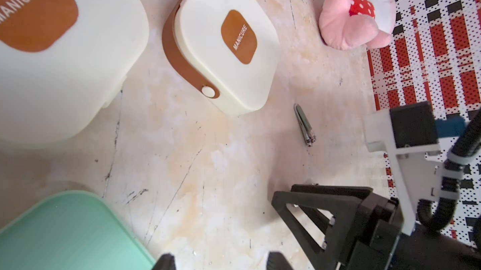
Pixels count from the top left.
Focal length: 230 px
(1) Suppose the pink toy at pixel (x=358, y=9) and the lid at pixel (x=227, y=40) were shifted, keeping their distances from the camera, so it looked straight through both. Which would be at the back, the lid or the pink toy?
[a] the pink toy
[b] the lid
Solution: a
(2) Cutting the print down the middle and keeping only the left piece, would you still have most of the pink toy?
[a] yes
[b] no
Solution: b
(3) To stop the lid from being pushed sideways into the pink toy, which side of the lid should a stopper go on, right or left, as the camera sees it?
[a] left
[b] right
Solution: b
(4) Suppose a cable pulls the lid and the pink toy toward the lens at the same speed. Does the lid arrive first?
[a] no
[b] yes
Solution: b
